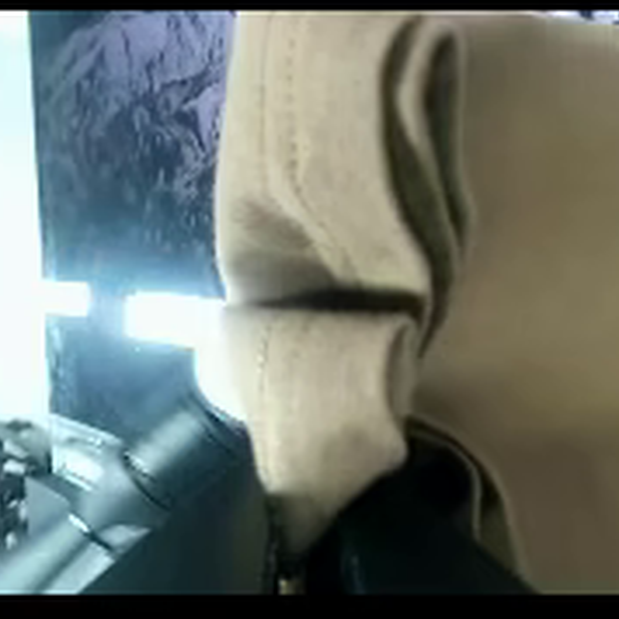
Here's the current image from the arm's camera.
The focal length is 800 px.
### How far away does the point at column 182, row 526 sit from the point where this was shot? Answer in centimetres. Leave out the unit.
11.2

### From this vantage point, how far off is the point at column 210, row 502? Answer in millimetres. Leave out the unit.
123

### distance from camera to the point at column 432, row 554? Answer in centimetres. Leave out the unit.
10.8

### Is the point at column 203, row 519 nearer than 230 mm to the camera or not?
Yes.

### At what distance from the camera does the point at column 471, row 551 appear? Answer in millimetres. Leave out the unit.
109

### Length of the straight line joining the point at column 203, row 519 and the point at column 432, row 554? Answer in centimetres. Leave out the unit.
3.3

